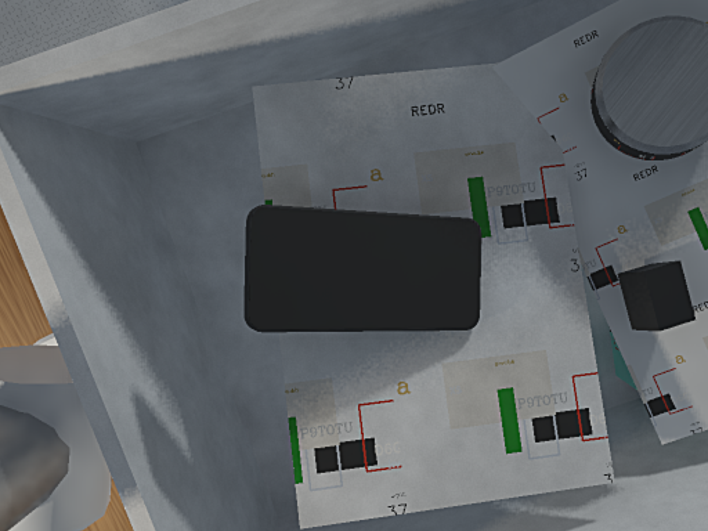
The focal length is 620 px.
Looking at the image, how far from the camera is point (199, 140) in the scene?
1.863ft

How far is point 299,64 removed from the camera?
492mm

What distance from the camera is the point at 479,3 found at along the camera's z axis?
488 mm

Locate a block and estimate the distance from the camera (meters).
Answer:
(657,296), 0.387 meters

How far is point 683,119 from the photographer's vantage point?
36.9 cm

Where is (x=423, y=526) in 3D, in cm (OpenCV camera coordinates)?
(5.6, 20.7, 48.5)

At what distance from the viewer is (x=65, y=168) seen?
1.387ft

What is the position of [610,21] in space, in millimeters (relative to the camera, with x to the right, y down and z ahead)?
(173, -165, 412)

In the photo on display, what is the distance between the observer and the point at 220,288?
0.579 meters

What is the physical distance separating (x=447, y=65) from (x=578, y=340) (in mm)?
278

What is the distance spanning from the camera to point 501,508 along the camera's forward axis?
470 millimetres

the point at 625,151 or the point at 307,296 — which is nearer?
the point at 307,296

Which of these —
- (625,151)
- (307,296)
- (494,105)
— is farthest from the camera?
(494,105)

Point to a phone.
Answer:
[360,271]

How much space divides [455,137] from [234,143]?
22.6 centimetres

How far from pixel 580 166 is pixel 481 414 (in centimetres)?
18.5

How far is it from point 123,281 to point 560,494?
1.177ft

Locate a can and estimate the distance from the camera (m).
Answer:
(665, 87), 0.372 m

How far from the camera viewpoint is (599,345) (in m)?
0.568
